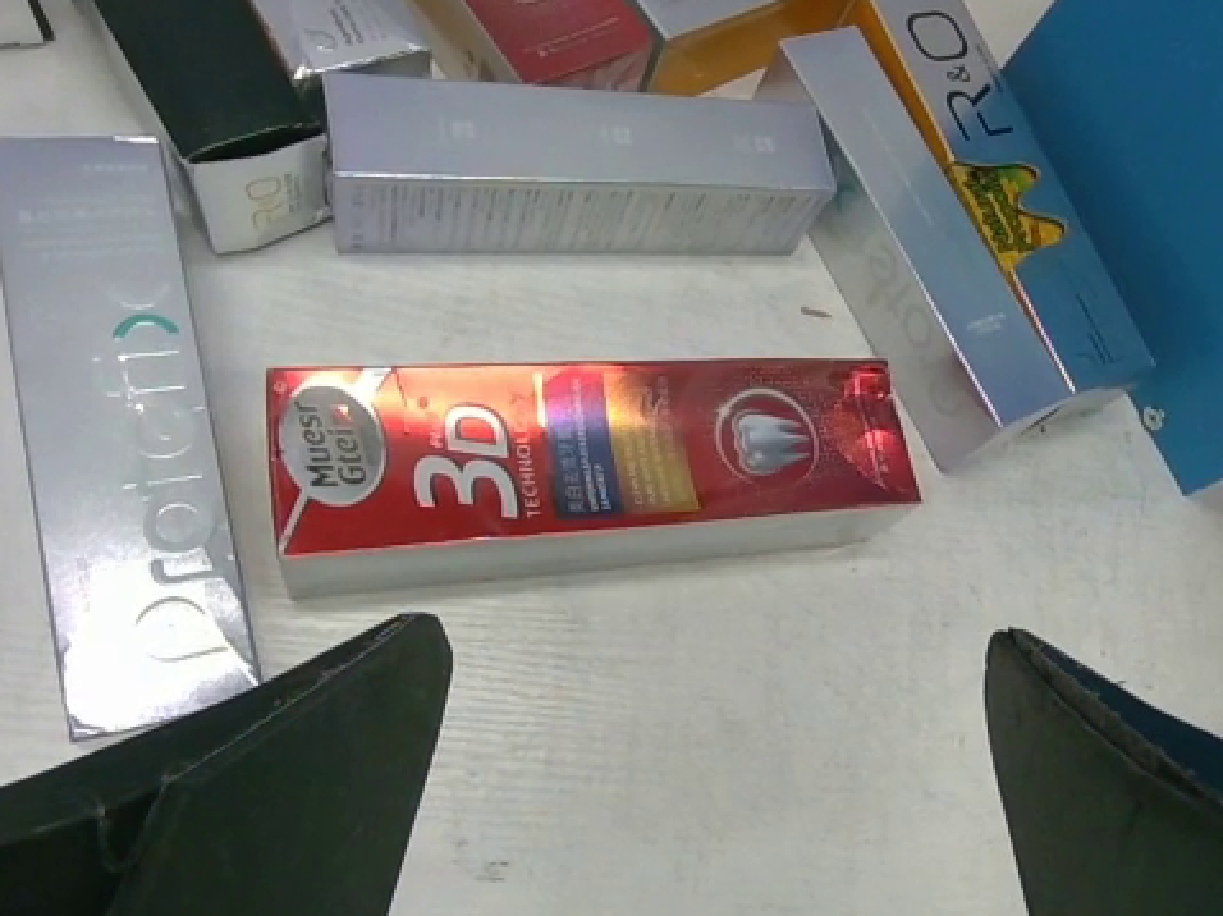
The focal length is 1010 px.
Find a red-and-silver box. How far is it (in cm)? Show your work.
Position in the image: (420, 474)
Endpoints: (271, 483), (905, 454)
Apparent size = √((905 - 271)² + (483 - 454)²) = 635 px
Real size ≈ 19.1 cm
Distance = focal length × real size / apparent size = 1010 × 19.1 / 635 = 30.4 cm
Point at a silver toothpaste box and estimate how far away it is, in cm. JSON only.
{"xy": [147, 597], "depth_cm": 24.9}
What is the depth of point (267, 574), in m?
0.294
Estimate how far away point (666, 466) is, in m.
0.305
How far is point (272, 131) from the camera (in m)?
0.286
